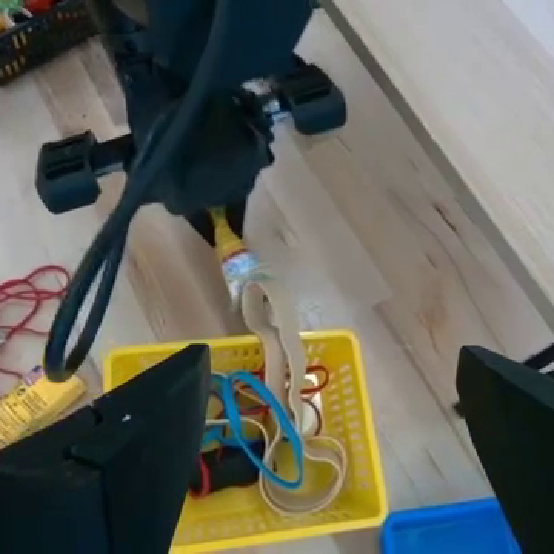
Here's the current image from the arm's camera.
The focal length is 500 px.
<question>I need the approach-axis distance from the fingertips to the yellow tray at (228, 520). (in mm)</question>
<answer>Still 133 mm.</answer>
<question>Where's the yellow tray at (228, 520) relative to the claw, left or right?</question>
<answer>Pretty sure it's left.</answer>
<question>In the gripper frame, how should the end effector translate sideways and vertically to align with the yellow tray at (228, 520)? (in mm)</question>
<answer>Move the gripper 47 mm to the left and 185 mm down.</answer>
